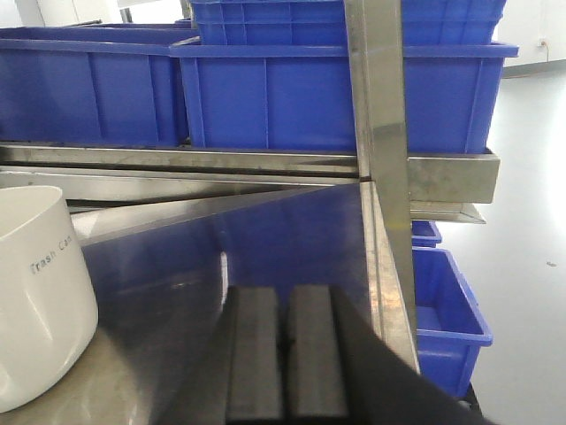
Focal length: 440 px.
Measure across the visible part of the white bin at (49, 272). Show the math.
True size: about 14.4 cm
Edges: (49, 186), (49, 388)
Apparent size = 388 - 186 = 202 px
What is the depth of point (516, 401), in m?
1.175
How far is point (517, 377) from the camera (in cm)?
124.1
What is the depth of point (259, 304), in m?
0.102
